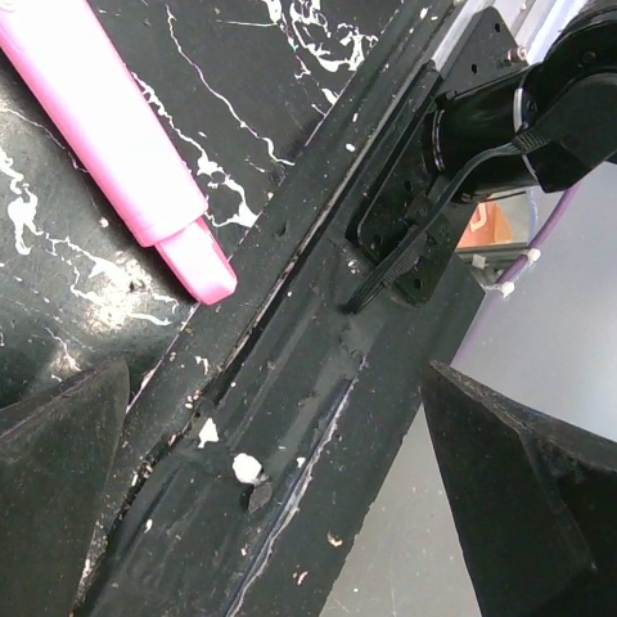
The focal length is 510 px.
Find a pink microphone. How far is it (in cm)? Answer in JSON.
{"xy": [54, 41], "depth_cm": 16.4}
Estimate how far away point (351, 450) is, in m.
0.28
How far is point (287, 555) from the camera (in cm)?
25.8
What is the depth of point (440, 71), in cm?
31.3
